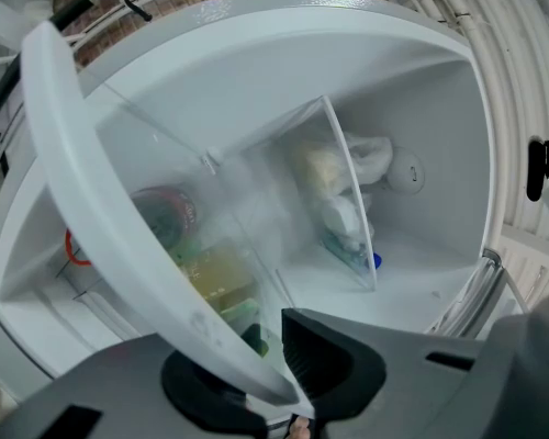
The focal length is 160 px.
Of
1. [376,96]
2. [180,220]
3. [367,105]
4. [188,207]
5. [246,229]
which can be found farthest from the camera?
[246,229]

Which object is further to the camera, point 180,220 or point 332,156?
point 332,156

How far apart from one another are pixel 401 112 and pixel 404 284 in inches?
14.77

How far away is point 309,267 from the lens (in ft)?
1.683

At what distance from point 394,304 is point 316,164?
1.148 ft

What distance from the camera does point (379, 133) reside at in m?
0.350

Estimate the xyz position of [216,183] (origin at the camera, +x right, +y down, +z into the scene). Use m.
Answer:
(-0.167, -0.106, 0.465)

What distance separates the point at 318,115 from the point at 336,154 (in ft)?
0.337

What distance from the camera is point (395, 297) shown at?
0.290 m

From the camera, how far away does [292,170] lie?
504mm

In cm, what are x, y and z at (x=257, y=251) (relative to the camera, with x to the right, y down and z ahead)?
(-5.7, 10.9, 54.9)

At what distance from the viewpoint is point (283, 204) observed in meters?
0.532

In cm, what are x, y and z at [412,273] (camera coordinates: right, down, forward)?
(32.7, 12.2, 31.4)

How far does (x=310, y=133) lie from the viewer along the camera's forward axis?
425 millimetres

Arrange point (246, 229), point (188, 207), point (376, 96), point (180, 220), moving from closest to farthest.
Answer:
point (180, 220), point (188, 207), point (376, 96), point (246, 229)

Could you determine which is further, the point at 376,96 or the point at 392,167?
the point at 392,167

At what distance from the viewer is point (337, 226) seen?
0.397 metres

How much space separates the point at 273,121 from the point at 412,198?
37.9 cm

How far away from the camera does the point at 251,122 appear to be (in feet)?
0.732

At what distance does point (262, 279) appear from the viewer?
55.4cm

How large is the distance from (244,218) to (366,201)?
34.6cm

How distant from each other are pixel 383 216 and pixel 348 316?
34.6 cm

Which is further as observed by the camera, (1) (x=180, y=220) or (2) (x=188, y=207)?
(2) (x=188, y=207)
